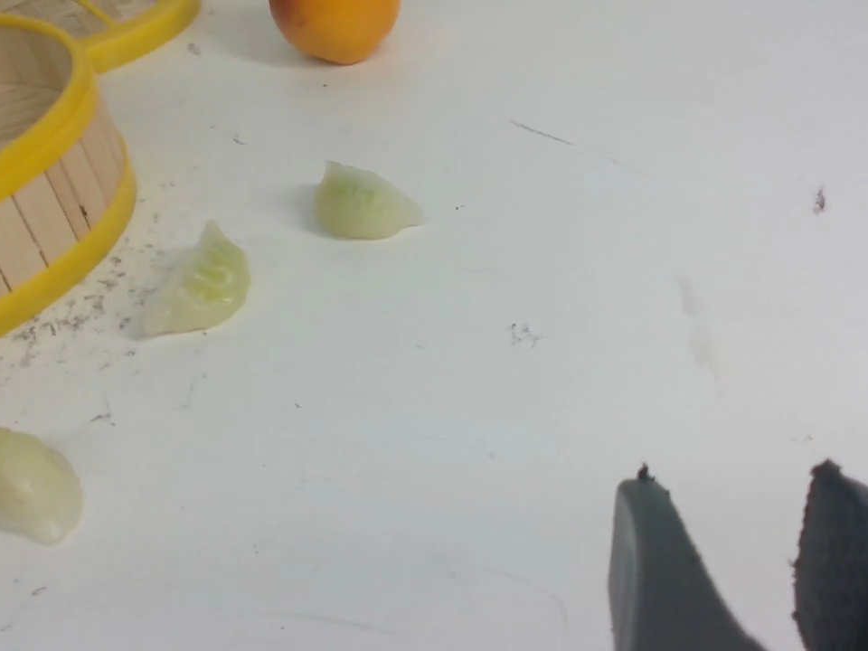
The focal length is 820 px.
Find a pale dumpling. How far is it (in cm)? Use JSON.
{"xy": [365, 211], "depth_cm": 36.2}
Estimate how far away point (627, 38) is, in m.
0.49
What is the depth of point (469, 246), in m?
0.36
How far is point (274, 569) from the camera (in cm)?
25.4
